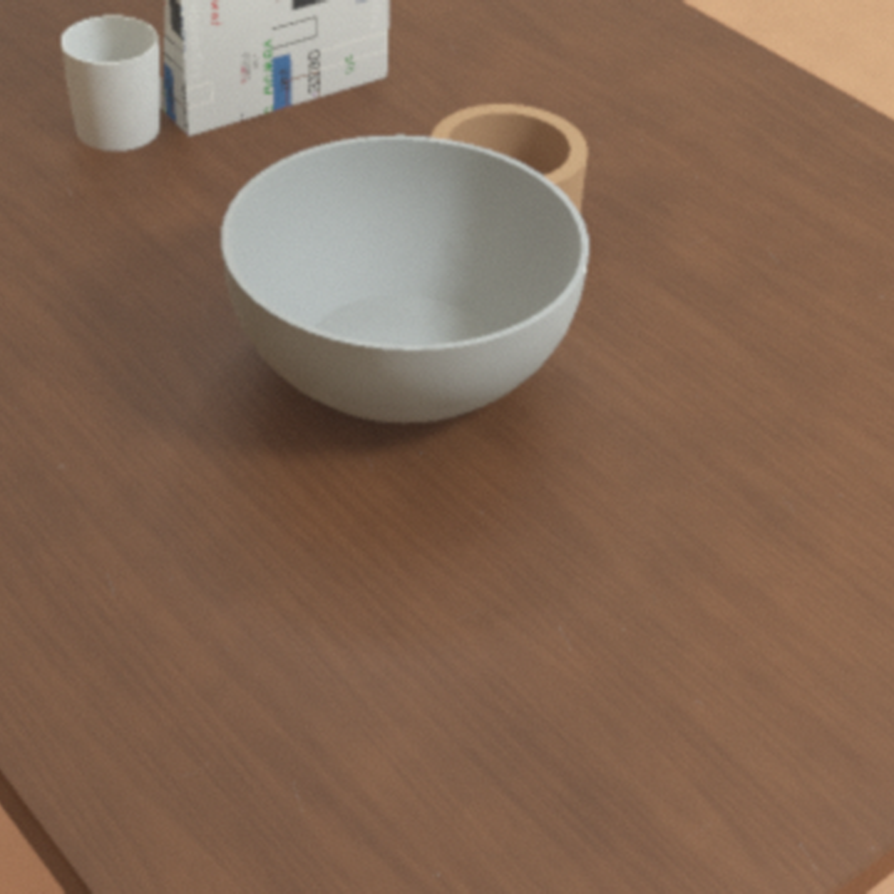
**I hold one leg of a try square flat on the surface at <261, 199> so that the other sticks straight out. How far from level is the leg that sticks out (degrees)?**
about 5 degrees

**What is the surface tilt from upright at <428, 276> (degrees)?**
about 48 degrees

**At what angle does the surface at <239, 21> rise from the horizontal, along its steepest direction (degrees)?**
about 90 degrees

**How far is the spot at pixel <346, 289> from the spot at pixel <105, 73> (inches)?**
about 8.8 inches

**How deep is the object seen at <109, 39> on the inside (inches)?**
about 2.3 inches

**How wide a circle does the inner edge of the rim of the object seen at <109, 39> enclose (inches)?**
about 2.3 inches

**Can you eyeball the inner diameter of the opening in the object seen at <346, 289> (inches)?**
about 7.4 inches

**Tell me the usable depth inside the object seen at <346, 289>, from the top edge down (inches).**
about 3.2 inches

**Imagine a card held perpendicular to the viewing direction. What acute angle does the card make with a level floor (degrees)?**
about 48 degrees

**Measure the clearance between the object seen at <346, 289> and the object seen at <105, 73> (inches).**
about 6.8 inches

